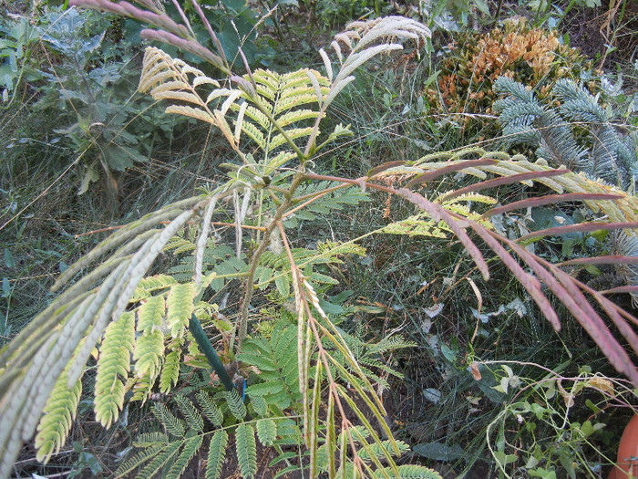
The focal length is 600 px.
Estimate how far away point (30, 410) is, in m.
0.366
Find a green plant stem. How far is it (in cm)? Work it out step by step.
Position in the image: (256, 263)
Endpoints: (231, 348), (300, 171)
Size in the image = sqrt((300 - 231)^2 + (348 - 171)^2) = 190 px
Actual size ≈ 19.0 cm
Depth = focal length * actual size / size in the image = 600 * 19.0 / 190 = 60.0 cm
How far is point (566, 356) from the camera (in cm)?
88.0
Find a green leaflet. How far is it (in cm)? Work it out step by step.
Position in the image: (114, 369)
Endpoints: (103, 425), (124, 313)
Size in the image = sqrt((124 - 103)^2 + (425 - 313)^2) = 114 px
Actual size ≈ 8.9 cm
Depth = focal length * actual size / size in the image = 600 * 8.9 / 114 = 46.8 cm
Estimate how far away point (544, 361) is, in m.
0.887
